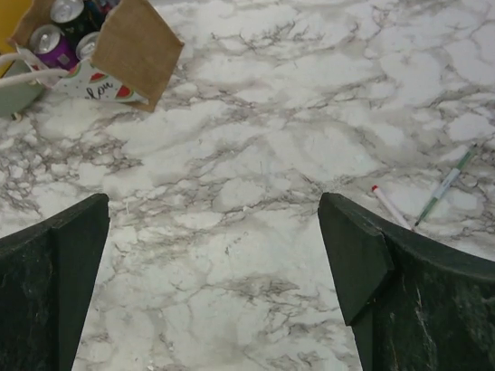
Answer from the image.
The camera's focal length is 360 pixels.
[request] Does the green pen at (446, 182) appear on the right-hand side relative to the gripper?
[reply] Yep.
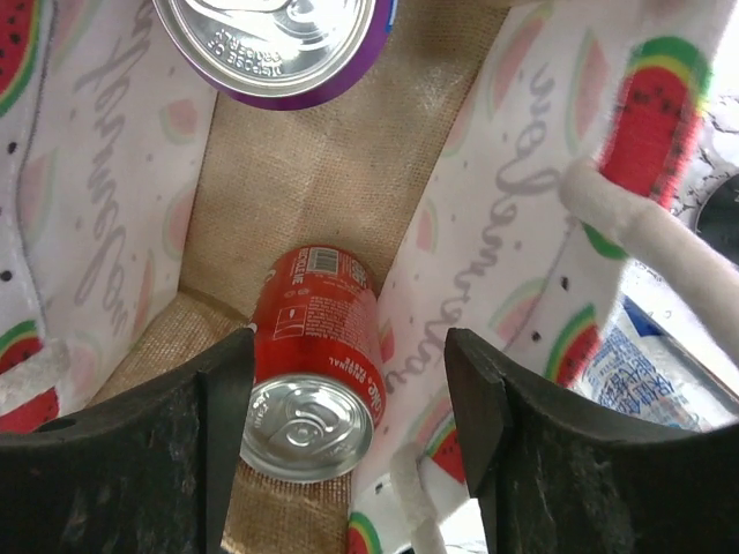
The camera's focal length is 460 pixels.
[request] Does the red can at (314, 375) appear on the right-hand side relative to the gripper?
[reply] Nope.
